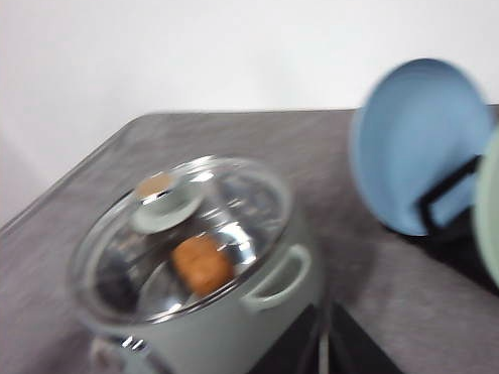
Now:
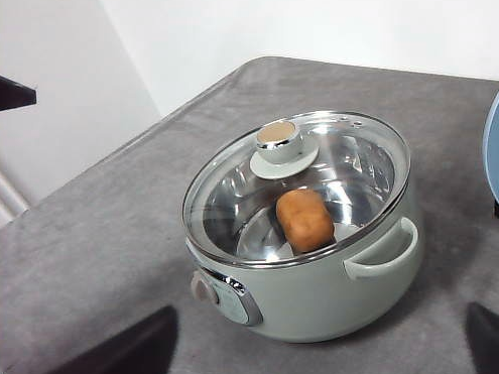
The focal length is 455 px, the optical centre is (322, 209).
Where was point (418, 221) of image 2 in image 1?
[311, 246]
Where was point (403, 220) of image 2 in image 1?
[294, 247]
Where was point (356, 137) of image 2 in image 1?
[238, 178]
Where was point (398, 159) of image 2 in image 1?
[282, 192]
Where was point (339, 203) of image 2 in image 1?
[236, 244]
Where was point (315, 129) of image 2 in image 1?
[197, 177]
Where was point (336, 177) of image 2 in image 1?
[231, 219]
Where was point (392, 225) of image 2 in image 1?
[284, 254]
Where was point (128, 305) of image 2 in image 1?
out of view
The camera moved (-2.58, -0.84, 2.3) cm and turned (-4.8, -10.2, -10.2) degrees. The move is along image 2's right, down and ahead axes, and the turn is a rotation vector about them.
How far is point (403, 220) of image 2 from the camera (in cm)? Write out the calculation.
In image 1: (294, 247)
Lens distortion: small
With the camera's turn undone = (294, 247) rotated by (4.8, 10.2, 10.2) degrees = (372, 211)
Parallax in x = 372 - 403 = -31 px
Pixels from centre = 372 - 322 = 50 px
Depth = (focal length × move right - pixels from centre × move ahead) / parallax = (455 × (-2.58) - 50 × 2.3) / (-31) = (-1173.9 - 115) / (-31) = -1288.9 / (-31) = 41.6 cm
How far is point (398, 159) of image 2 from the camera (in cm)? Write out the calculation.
In image 1: (282, 192)
Lens distortion: small
With the camera's turn undone = (282, 192) rotated by (4.8, 10.2, 10.2) degrees = (370, 154)
Parallax in x = 370 - 398 = -28 px
Pixels from centre = 370 - 322 = 48 px
Depth = (focal length × move right - pixels from centre × move ahead) / parallax = (455 × (-2.58) - 48 × 2.3) / (-28) = (-1173.9 - 110.4) / (-28) = -1284.3 / (-28) = 45.9 cm
